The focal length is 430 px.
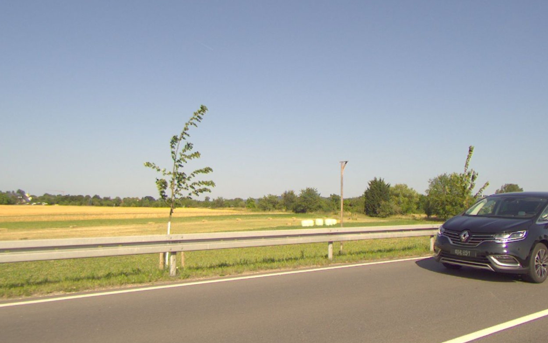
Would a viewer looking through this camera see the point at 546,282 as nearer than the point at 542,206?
Yes

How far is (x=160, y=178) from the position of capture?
1047 cm

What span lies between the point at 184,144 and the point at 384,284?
6960mm

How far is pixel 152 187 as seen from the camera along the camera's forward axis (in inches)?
467

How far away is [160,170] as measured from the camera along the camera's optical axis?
1155cm

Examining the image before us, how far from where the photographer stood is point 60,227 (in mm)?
53192

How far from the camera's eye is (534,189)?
10.1 meters

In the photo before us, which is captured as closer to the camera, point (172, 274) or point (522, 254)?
point (172, 274)

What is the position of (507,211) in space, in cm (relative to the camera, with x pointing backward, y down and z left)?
(-1084, 96, -573)

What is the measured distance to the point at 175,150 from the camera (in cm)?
1181

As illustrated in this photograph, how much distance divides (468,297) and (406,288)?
897mm

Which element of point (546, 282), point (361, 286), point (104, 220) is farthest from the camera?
point (104, 220)

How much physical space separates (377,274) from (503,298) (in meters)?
2.16

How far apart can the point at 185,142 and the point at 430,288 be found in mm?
7605

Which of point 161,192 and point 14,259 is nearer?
point 14,259

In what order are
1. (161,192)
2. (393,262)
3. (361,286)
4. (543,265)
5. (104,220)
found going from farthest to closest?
(104,220), (161,192), (393,262), (543,265), (361,286)

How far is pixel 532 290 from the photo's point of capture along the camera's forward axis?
7.11 meters

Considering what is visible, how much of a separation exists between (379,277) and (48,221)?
66374 mm

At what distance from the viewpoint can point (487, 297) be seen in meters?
6.53

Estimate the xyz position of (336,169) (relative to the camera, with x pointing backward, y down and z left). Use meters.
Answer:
(-15.95, -0.06, -2.26)

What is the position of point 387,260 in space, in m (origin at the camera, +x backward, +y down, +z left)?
(-9.83, 1.94, -2.57)

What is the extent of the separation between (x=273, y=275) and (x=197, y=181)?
4569 millimetres

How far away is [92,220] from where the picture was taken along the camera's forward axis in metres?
67.9
